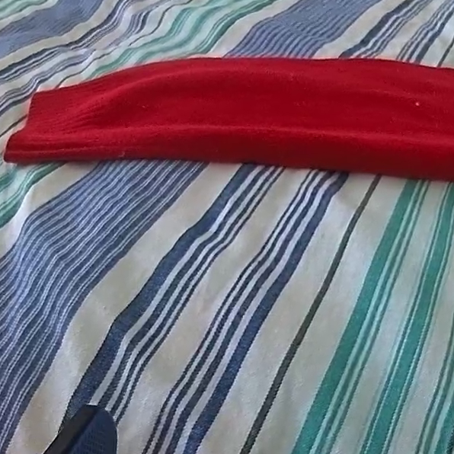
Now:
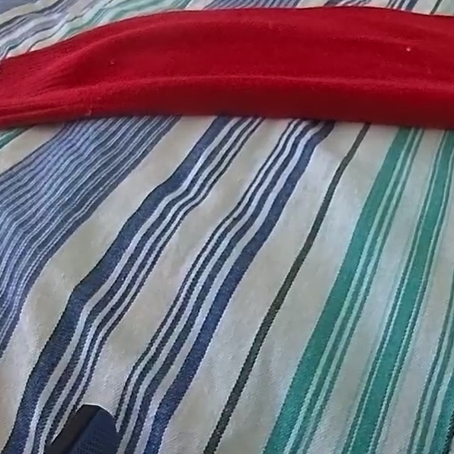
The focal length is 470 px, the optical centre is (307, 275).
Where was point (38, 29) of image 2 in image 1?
[66, 63]
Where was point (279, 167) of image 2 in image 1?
[299, 215]
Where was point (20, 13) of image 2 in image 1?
[48, 45]
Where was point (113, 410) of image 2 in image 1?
[148, 428]
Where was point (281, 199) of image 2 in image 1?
[301, 246]
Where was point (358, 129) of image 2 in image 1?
[370, 180]
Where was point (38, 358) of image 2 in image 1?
[80, 381]
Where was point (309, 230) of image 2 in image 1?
[326, 274]
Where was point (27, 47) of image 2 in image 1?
[57, 82]
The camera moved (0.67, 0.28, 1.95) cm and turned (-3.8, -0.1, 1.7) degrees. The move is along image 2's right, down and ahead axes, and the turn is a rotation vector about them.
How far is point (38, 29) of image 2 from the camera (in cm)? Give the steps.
In image 1: (66, 63)
Lens distortion: too large to triangulate
Depth ≈ 23.1 cm
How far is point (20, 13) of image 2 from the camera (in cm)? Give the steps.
In image 1: (48, 45)
Lens distortion: too large to triangulate
Depth ≈ 24.5 cm
